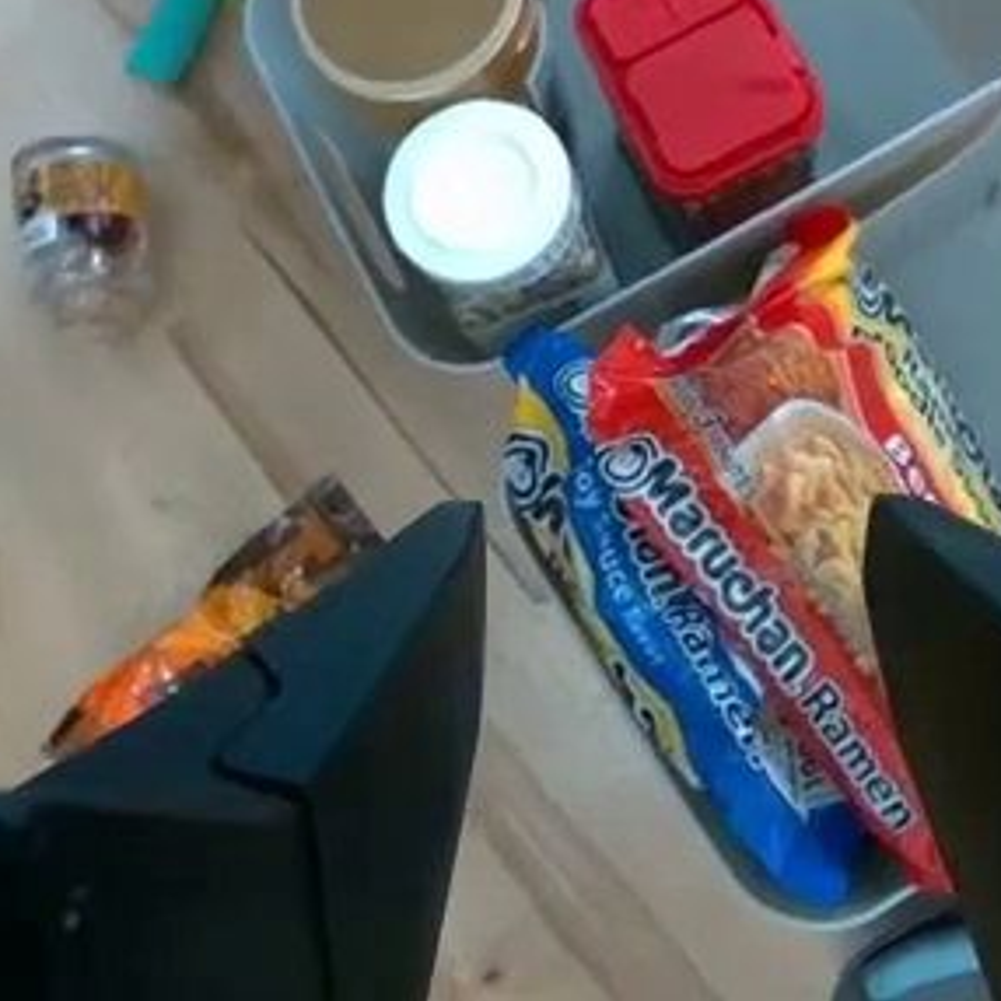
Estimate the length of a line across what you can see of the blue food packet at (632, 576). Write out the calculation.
Real size ~ 13.5 cm
Edges: (507, 357), (820, 904)
Size in the image = sqrt((820 - 507)**2 + (904 - 357)**2) = 630 px
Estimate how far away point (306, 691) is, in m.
0.07
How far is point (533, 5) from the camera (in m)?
0.28
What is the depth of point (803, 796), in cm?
22.6
